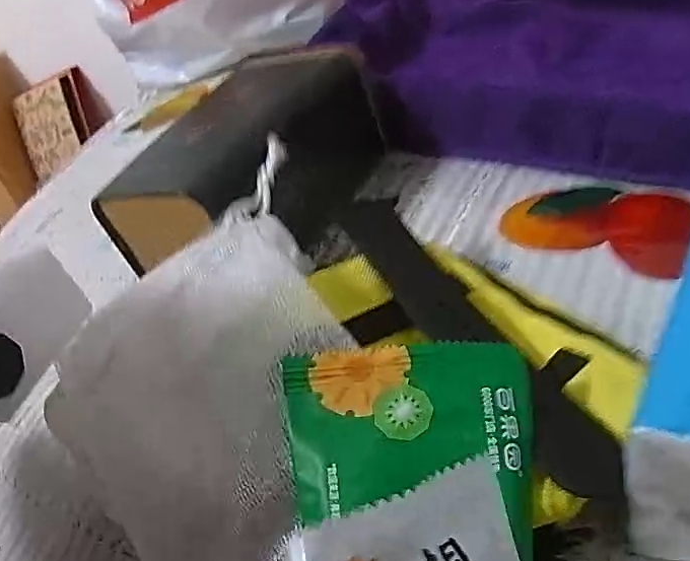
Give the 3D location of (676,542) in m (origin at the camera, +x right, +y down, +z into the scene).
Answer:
(0.075, 0.057, 0.118)

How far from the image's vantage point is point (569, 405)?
0.459 ft

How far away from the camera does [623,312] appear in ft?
0.634

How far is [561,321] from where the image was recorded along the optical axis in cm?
17.5

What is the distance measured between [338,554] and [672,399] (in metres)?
0.068

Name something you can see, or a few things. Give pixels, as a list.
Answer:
- white mesh drawstring pouch (187,431)

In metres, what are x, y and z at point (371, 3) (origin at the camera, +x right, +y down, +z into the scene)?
(0.013, -0.200, 0.416)

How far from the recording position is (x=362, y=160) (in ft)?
0.977

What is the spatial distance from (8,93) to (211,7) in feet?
2.077

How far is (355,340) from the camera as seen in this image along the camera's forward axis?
0.569ft

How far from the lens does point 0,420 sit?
177 mm

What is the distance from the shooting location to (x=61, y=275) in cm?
19.0

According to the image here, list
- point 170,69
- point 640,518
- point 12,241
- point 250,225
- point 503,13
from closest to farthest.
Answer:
point 640,518 → point 250,225 → point 503,13 → point 12,241 → point 170,69

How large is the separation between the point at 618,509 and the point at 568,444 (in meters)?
0.032

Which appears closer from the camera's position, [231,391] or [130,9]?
[231,391]

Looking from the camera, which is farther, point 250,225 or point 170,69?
point 170,69

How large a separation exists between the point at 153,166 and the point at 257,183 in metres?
0.051

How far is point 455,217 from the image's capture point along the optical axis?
26.1 centimetres
